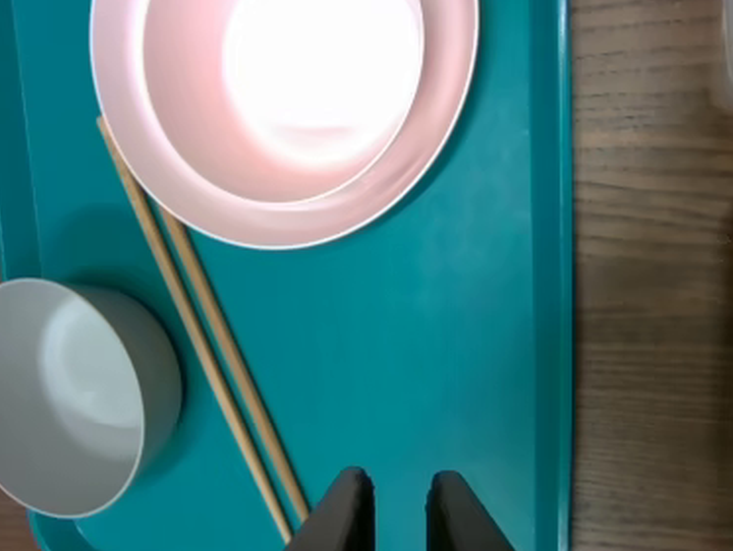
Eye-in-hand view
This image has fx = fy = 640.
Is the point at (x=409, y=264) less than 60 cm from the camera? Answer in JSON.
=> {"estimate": true}
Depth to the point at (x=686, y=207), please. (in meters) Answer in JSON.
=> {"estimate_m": 0.254}
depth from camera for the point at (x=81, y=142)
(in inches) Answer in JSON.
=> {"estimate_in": 13.6}
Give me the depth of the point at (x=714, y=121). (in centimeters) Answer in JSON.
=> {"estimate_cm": 24.6}
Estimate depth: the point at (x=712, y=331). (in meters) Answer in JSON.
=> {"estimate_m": 0.257}
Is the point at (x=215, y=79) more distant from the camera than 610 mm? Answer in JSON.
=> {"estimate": false}
